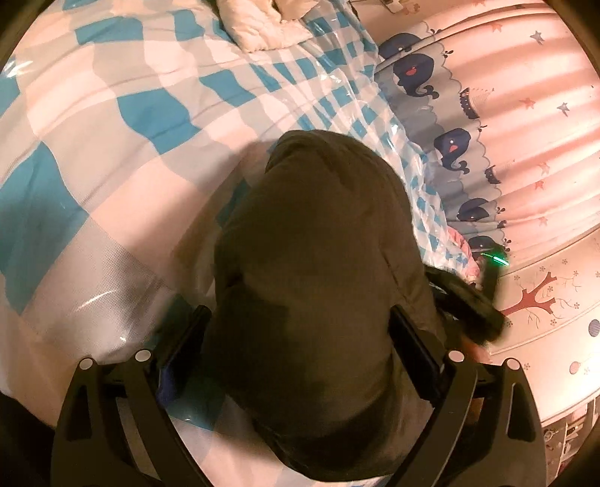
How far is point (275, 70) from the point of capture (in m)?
0.309

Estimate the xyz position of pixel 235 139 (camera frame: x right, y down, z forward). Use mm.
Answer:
(-54, -90, 180)

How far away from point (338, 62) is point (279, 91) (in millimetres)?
366

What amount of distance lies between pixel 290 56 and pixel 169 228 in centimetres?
46.3

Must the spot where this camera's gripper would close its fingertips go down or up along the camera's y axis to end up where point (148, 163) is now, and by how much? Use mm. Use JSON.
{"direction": "up", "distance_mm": 80}

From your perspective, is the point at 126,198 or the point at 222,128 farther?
the point at 222,128

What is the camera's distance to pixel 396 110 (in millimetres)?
861

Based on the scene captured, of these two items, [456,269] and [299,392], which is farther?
[456,269]

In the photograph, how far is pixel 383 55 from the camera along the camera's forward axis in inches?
26.27

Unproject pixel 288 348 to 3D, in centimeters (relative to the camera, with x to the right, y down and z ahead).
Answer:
(-0.3, 3.9, 8.0)

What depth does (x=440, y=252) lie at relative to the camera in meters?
0.793

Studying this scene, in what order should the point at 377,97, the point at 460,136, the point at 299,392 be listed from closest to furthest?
the point at 299,392 → the point at 377,97 → the point at 460,136

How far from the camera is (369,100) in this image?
605 millimetres

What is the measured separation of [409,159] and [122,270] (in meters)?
0.833

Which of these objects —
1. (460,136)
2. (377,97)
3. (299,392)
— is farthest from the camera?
(460,136)

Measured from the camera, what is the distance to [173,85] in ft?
0.435

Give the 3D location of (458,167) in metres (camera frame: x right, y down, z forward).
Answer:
(0.816, -0.388, 0.913)

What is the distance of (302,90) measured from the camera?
0.384m

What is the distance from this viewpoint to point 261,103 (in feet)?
0.771

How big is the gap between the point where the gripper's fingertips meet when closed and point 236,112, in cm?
18.5

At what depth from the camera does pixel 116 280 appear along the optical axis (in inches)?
3.04

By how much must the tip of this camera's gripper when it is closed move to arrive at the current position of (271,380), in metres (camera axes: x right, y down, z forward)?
(-0.010, 0.019, -0.051)

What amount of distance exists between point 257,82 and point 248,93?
1.77 inches

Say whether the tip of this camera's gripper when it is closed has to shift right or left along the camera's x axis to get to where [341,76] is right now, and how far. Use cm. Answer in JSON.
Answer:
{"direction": "right", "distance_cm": 11.9}

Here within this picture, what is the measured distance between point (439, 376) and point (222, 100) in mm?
254

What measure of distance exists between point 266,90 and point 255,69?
4.7 cm

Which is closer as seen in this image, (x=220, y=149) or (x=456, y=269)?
(x=220, y=149)
